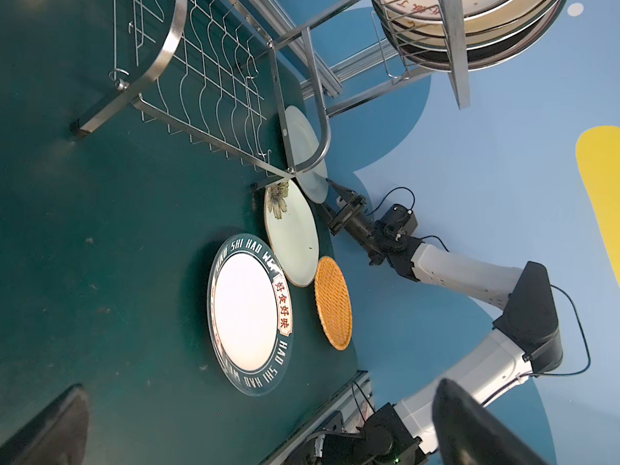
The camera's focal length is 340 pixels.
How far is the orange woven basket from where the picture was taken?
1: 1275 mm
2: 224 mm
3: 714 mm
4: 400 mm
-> 3
